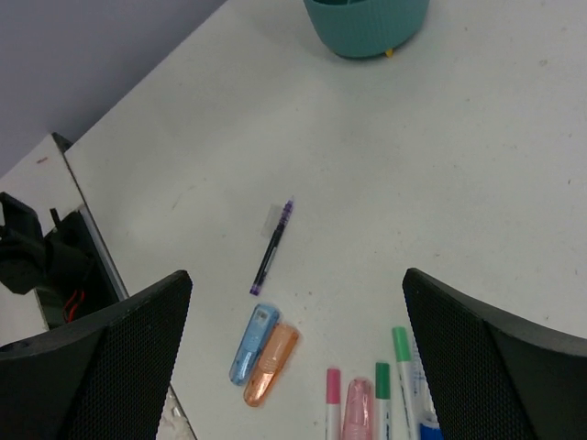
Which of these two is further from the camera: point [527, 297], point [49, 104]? point [49, 104]
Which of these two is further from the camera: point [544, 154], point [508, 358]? point [544, 154]
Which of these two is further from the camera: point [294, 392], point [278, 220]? point [278, 220]
